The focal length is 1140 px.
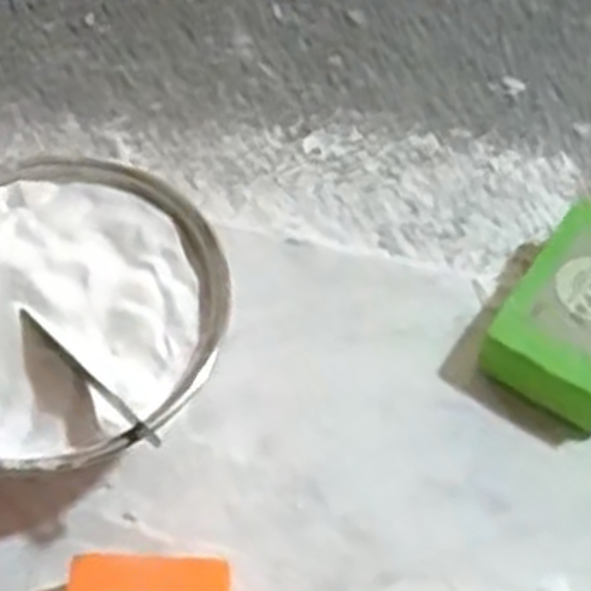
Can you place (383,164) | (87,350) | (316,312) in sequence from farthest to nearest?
(383,164), (316,312), (87,350)

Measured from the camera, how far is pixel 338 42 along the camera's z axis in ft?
2.061

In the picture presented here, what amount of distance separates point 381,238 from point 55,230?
0.520 ft

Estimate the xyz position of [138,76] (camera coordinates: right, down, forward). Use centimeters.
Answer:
(-8.5, -11.9, 61.4)

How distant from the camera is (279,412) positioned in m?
0.495

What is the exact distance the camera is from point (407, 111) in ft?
1.970

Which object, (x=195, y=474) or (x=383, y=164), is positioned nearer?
(x=195, y=474)

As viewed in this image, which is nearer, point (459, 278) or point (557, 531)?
point (557, 531)

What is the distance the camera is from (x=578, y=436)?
19.35 inches

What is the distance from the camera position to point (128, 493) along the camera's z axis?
1.550 ft

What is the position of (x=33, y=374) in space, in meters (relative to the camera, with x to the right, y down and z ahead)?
(-0.105, 0.032, 0.462)

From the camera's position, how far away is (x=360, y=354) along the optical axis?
51.0 centimetres

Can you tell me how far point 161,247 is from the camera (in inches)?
19.14

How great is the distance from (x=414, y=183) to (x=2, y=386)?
0.229 metres

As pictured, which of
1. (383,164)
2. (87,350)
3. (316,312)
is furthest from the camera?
(383,164)

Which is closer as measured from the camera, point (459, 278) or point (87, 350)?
point (87, 350)

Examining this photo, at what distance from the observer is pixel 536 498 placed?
0.477 meters

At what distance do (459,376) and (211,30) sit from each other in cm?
25.2

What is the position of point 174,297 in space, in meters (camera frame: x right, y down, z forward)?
(-0.050, 0.001, 0.476)

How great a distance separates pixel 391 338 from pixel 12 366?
0.542 ft

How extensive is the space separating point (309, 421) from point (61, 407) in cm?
10.6

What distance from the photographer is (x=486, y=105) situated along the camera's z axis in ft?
1.987

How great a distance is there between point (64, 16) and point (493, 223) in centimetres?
26.7
